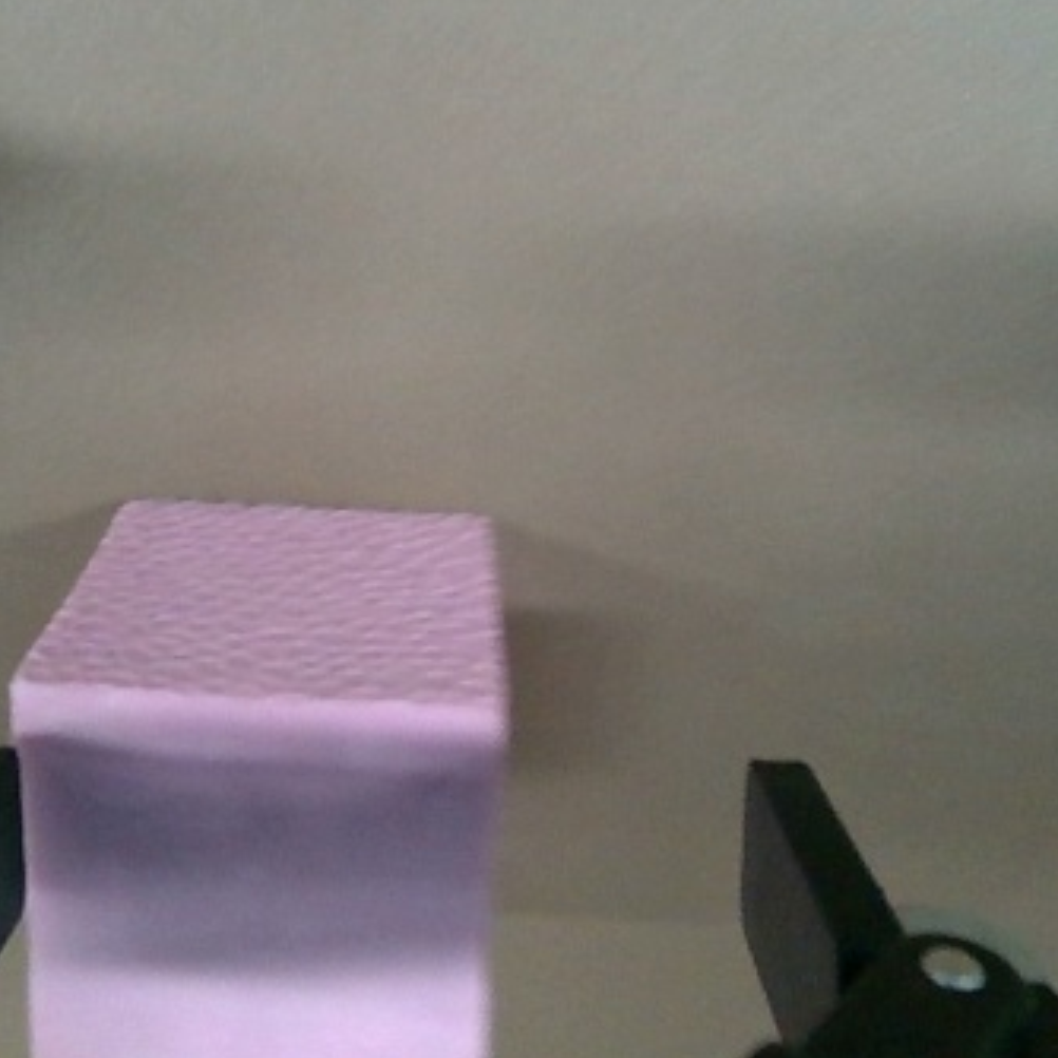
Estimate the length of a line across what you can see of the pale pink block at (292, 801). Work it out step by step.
Actual size: about 5.5 cm
Endpoints: (26, 801), (498, 801)
Apparent size = 498 - 26 = 472 px
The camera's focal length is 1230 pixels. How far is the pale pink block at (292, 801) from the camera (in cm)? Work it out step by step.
Distance = focal length * actual size / apparent size = 1230 * 5.5 / 472 = 14.3 cm
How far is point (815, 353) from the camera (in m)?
0.194
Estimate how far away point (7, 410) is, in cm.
19.7
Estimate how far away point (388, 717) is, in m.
0.139
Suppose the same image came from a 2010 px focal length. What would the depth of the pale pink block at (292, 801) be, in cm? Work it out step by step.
Distance = focal length * actual size / apparent size = 2010 * 5.5 / 472 = 23.4 cm
